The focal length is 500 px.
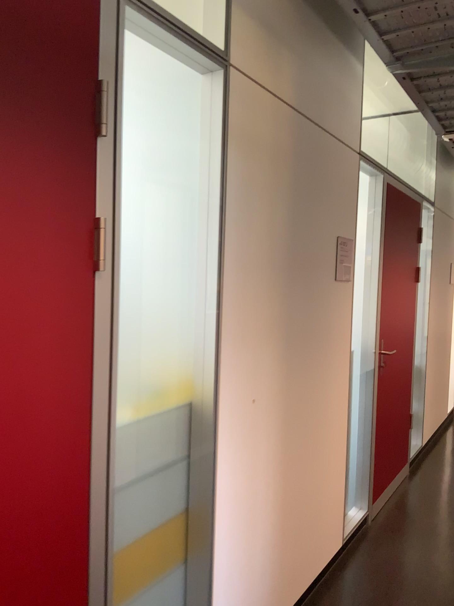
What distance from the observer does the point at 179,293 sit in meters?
1.61

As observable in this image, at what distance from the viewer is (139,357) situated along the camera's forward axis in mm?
1446

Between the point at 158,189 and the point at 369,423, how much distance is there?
7.49 feet

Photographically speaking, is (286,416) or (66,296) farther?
(286,416)

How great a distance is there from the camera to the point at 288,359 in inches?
80.8

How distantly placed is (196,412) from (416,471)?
294 centimetres

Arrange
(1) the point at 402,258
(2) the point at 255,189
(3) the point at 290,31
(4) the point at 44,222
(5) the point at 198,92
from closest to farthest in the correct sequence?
(4) the point at 44,222
(5) the point at 198,92
(2) the point at 255,189
(3) the point at 290,31
(1) the point at 402,258

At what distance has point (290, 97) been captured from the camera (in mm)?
1951

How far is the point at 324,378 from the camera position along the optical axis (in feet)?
7.92

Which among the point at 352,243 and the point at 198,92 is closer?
the point at 198,92

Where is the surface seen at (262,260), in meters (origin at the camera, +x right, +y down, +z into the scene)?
(0.12, -0.15, 1.82)

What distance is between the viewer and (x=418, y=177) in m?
4.36

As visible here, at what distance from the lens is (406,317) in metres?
3.68

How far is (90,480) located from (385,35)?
166 cm

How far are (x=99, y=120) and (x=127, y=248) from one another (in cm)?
34

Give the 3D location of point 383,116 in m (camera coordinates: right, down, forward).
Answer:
(1.39, -1.66, 4.52)

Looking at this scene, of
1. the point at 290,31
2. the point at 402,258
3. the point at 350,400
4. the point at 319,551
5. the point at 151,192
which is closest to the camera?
the point at 151,192

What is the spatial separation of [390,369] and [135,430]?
2373 millimetres

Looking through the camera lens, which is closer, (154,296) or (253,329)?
(154,296)

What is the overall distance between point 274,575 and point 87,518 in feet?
3.87

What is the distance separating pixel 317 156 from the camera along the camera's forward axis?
2.20 m

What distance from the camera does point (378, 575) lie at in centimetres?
257

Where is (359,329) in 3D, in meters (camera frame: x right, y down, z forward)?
(0.75, 0.16, 2.89)
